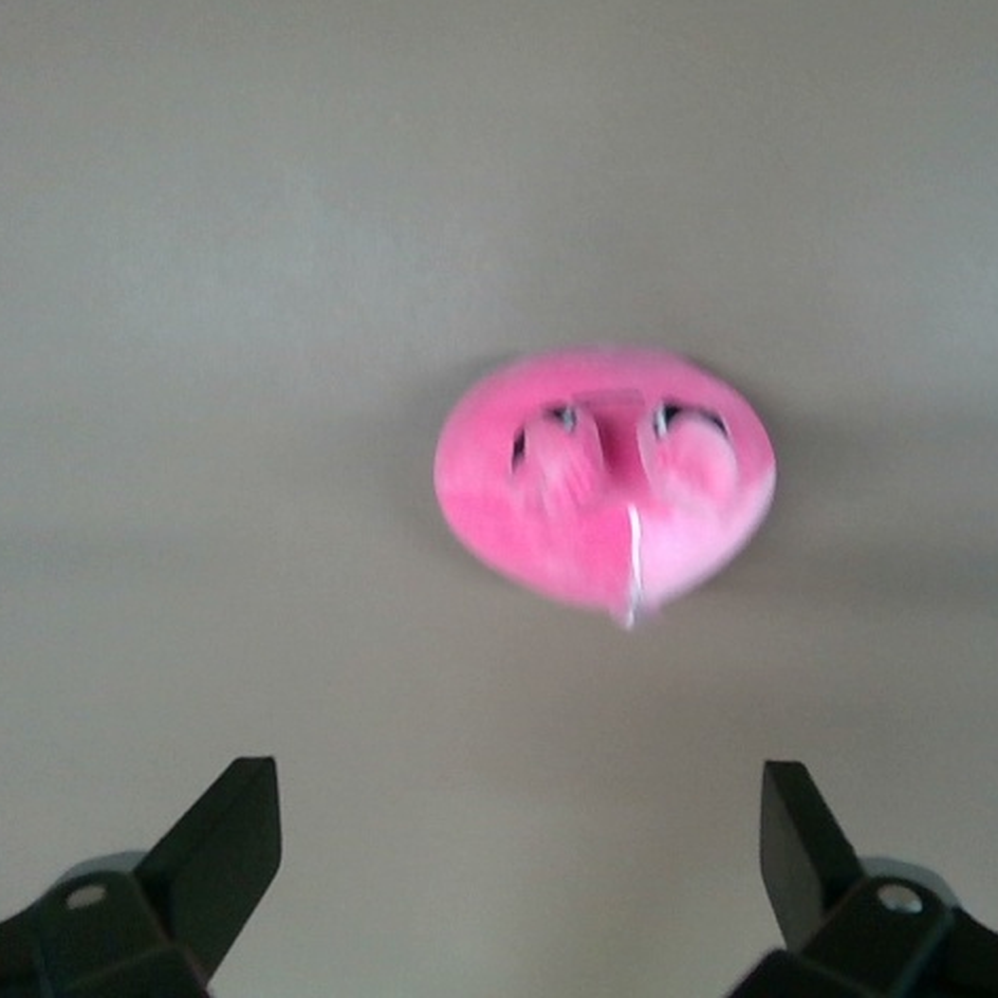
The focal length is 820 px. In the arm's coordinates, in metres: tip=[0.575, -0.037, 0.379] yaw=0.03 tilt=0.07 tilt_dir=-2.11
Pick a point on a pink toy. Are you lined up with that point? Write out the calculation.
Pink toy: at (603, 474)
Where the gripper would land: (568, 552)
Offset right in the image ≈ 0.018 m
Offset up in the image ≈ 0.040 m
Image right, in the arm's axes = (cos(yaw), sin(yaw)) = (cos(0.03), sin(0.03)) = (1.000, 0.030)
Image up, in the arm's axes = (-sin(yaw), cos(yaw)) = (-0.030, 1.000)
Move = offset right × image right + offset up × image up = 0.018 × (1.000, 0.030) + 0.040 × (-0.030, 1.000) = (0.017, 0.041) m
Target = tip + move = (0.575, -0.037) + (0.017, 0.041) = (0.592, 0.004) m
Length of the move = √(0.017² + 0.041²) = 0.044 m
Lined up (within 0.02 m)? 0.044 ≥ 0.02, so no
